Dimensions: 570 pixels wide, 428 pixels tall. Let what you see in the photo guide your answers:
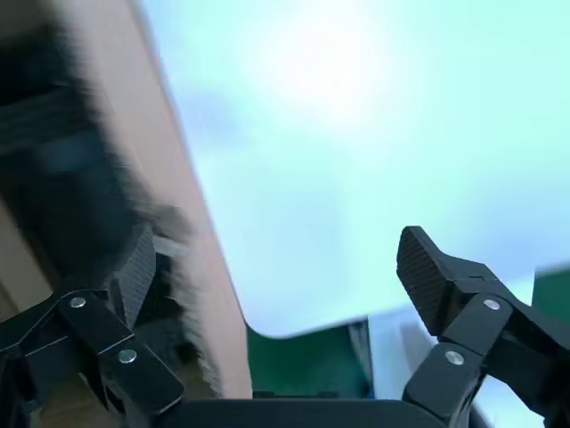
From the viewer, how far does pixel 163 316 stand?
1.388ft

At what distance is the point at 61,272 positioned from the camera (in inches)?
19.17

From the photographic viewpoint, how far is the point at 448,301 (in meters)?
0.125

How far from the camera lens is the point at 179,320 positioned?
418mm

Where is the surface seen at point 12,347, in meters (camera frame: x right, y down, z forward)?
(-0.064, 0.031, 0.085)

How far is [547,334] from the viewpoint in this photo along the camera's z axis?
10.1 cm

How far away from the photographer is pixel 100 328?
92mm

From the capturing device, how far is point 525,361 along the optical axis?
4.07 inches

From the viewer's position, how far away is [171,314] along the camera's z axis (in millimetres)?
422

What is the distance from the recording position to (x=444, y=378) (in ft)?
0.263
